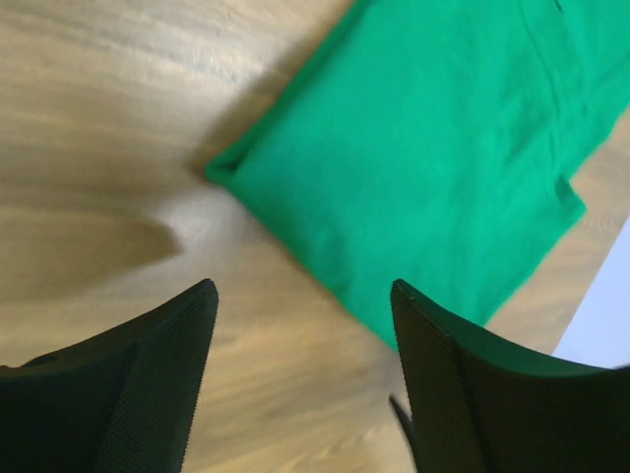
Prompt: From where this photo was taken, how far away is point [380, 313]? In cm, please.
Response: 25.1 centimeters

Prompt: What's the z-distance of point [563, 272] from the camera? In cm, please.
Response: 46.1 centimeters

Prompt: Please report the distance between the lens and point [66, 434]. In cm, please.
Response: 6.4 centimeters

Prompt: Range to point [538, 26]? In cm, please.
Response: 22.3 centimeters

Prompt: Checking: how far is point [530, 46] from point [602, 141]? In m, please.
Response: 0.153 meters

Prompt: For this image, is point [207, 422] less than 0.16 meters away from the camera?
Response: Nope

